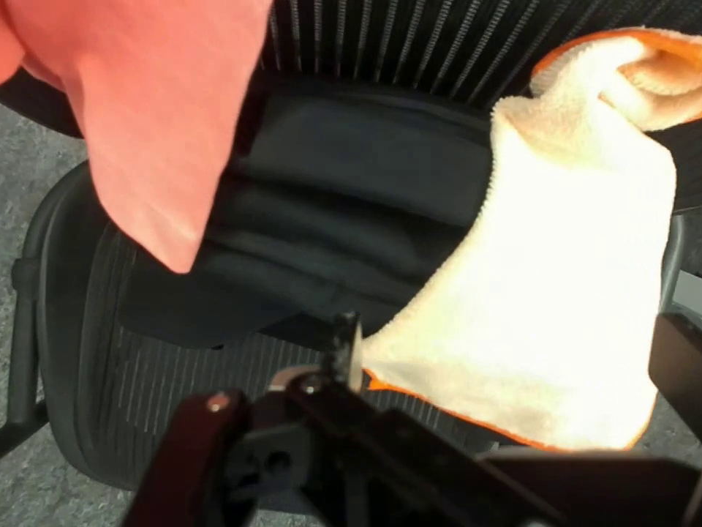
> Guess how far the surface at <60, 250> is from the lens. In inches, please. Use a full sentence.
From where the picture was taken, the surface at <60, 250> is about 22.5 inches away.
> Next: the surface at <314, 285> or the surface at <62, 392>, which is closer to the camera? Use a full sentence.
For the surface at <314, 285> versus the surface at <62, 392>, closer to the camera is the surface at <314, 285>.
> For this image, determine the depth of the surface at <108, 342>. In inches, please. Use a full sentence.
From where the picture was taken, the surface at <108, 342> is about 24.8 inches away.
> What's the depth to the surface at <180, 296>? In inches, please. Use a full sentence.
Along the camera's viewing axis, the surface at <180, 296> is 10.4 inches out.
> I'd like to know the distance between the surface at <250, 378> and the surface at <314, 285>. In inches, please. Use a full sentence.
Measured in 3D, the distance from the surface at <250, 378> to the surface at <314, 285> is 19.1 inches.
